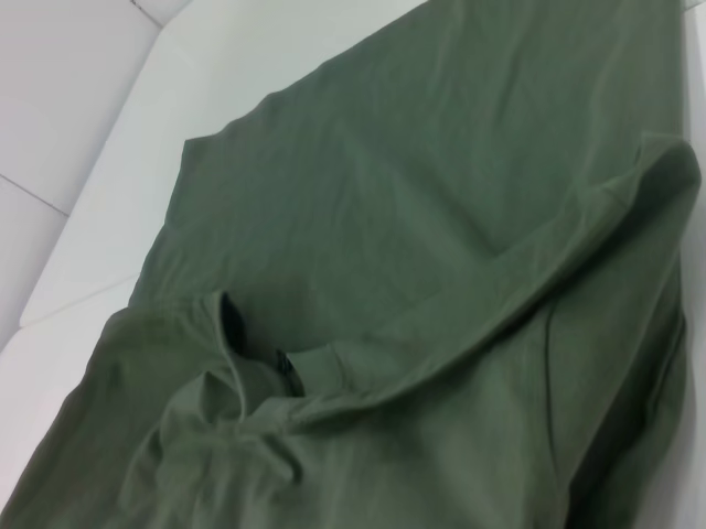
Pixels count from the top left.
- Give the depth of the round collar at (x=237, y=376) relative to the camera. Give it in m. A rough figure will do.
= 0.40
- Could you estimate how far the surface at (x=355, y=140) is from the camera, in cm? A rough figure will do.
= 47
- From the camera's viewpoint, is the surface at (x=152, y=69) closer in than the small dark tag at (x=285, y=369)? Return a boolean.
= False
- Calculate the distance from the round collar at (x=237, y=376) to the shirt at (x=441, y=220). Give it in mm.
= 152
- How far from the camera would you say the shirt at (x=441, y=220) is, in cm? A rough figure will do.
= 36
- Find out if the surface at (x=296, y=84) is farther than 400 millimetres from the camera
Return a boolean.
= True
